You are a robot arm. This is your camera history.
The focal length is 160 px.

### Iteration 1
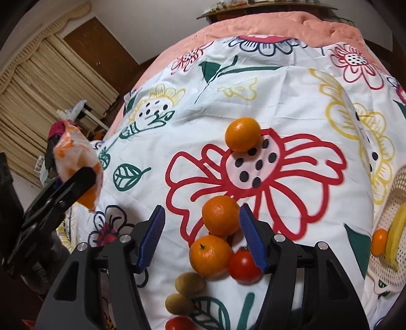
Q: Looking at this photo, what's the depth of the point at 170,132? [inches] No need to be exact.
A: 9 in

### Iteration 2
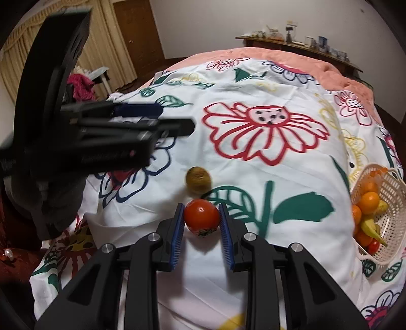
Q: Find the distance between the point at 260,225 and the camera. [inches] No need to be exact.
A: 4 in
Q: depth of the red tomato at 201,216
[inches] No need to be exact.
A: 4 in
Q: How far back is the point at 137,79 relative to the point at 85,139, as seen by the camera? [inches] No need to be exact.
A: 114 in
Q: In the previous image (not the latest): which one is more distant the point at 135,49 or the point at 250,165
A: The point at 135,49
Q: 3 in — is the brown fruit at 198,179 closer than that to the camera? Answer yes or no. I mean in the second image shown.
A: No
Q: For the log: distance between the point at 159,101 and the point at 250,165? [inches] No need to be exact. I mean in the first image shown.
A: 17 in
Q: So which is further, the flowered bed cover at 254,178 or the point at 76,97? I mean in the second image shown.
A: The point at 76,97
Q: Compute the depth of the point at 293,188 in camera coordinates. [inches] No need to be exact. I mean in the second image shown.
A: 5 in
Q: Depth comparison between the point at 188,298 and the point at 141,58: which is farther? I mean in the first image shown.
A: The point at 141,58
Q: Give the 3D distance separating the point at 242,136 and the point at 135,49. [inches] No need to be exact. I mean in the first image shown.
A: 163 in
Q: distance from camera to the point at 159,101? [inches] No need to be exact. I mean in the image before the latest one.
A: 19 in
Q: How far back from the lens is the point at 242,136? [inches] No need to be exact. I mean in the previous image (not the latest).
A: 7 in
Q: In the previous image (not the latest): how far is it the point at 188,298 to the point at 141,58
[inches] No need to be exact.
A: 169 in
